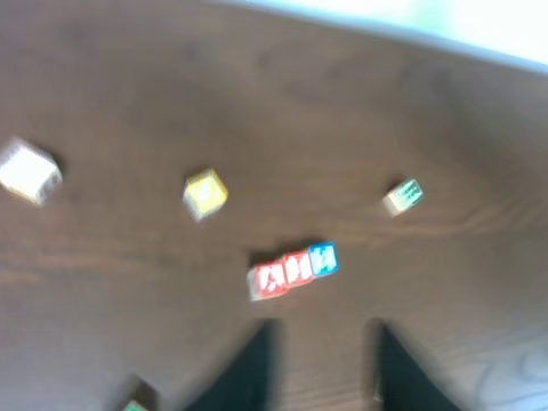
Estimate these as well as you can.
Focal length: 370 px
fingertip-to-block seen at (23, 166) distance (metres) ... 0.32
